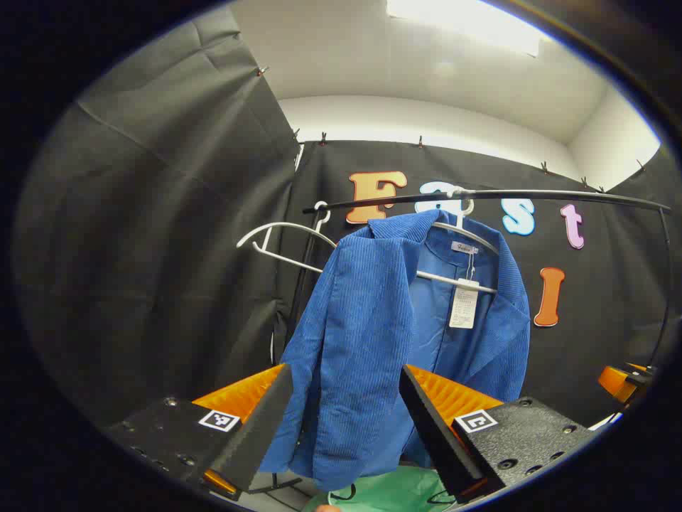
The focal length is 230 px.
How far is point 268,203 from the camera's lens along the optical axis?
92.4 centimetres

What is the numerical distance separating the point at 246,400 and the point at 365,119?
2.170m

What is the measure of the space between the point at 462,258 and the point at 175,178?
0.686 meters

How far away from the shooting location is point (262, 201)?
2.881ft

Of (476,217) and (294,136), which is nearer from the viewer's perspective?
(476,217)

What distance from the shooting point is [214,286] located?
648 millimetres

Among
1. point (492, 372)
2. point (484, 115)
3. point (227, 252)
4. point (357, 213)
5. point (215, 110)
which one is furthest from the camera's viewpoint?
point (484, 115)

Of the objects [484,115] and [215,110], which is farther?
[484,115]

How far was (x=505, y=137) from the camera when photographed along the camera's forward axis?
1.488m

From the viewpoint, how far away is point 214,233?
63.4 centimetres

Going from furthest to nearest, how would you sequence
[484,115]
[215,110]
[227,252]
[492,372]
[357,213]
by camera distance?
[484,115] → [357,213] → [227,252] → [215,110] → [492,372]

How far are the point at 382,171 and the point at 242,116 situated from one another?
2.324 feet

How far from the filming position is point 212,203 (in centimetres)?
59.9

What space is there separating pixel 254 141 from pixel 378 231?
0.737 metres

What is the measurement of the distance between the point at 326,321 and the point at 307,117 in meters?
2.198

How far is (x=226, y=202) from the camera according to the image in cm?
66.4

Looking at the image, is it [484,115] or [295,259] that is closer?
[295,259]

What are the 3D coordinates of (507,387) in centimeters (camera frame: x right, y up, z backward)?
(29.3, -26.7, -25.3)

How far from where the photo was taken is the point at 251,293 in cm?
85.1

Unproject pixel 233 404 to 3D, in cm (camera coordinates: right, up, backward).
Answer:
(-5.4, -8.2, -7.9)

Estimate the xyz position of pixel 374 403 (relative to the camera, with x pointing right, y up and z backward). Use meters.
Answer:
(0.042, -0.226, -0.243)

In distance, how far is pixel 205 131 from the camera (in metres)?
0.482

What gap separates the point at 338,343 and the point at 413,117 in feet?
7.079
